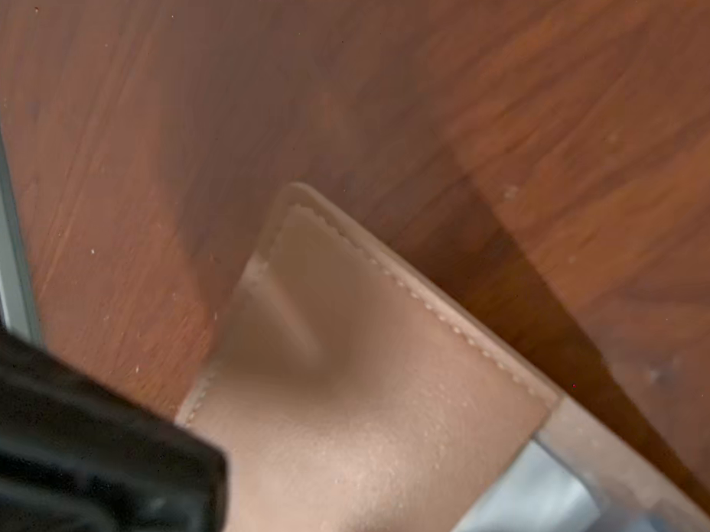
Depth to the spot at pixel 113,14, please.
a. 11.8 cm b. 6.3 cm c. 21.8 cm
c. 21.8 cm
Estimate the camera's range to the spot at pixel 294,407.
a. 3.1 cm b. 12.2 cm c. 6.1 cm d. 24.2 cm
b. 12.2 cm
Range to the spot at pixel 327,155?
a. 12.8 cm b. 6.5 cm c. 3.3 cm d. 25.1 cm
a. 12.8 cm
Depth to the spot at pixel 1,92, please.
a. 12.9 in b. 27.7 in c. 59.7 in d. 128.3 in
a. 12.9 in
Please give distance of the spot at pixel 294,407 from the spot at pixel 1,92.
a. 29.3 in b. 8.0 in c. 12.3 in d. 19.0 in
c. 12.3 in
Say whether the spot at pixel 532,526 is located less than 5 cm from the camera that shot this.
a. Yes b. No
b. No
